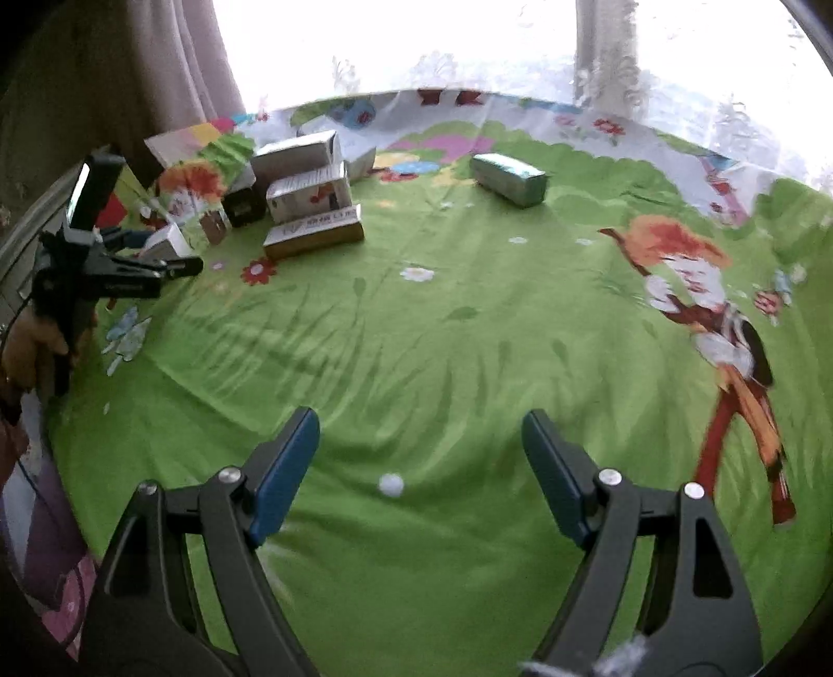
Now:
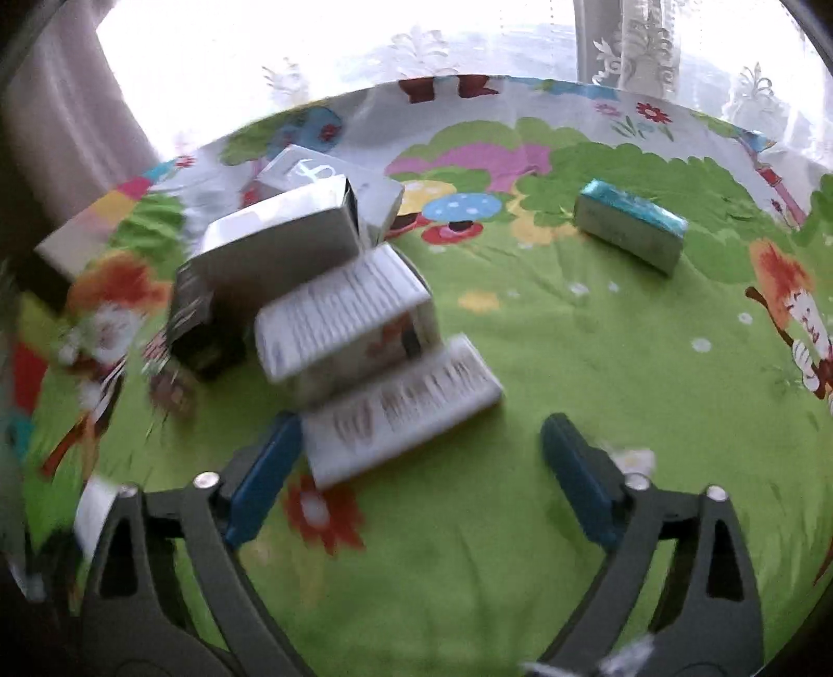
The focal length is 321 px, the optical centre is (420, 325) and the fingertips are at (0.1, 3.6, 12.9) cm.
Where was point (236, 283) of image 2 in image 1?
[269, 174]
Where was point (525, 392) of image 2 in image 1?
[378, 236]
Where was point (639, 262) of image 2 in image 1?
[503, 198]
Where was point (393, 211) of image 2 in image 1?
[365, 159]
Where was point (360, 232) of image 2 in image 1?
[333, 157]
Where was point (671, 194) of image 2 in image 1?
[576, 175]
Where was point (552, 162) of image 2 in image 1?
[492, 149]
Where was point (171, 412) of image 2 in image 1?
[208, 237]
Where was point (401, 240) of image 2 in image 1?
[368, 178]
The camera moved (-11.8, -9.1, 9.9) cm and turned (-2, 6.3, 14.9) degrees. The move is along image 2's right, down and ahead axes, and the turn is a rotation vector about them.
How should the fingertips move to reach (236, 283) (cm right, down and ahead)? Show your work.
In image 1: (269, 174)
Lens distortion: too large to triangulate
Depth ≈ 14.5 cm
Right of the camera ≈ -9.5 cm
Down from the camera ≈ -2.2 cm
From the fingertips = (right, down, depth) - fingertips = (-9.5, -2.2, 14.5) - (0.1, 3.6, 12.9) = (-9.6, -5.8, 1.6) cm
Between the fingers? no
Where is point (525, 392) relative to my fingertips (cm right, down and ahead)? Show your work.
In image 1: (378, 236)
Lens distortion: small
Corrected for the turn = (378, 236) rotated by (2, -6.3, -14.9) degrees = (317, 241)
Disparity in x = 317 - 525 = -208 px
Pixels from centre = 317 - 420 = -103 px
Depth = (focal length * move right - pixels from centre * move ahead) / disparity = (321 * (-11.8) - (-103) * 9.9) / (-208) = (-3787.8 - (-1019.7)) / (-208) = -2768.1 / (-208) = 13.3 cm
Right of the camera ≈ 4.6 cm
Down from the camera ≈ 2.9 cm
From the fingertips = (right, down, depth) - fingertips = (4.6, 2.9, 13.3) - (0.1, 3.6, 12.9) = (4.5, -0.7, 0.4) cm
Between the fingers? maybe
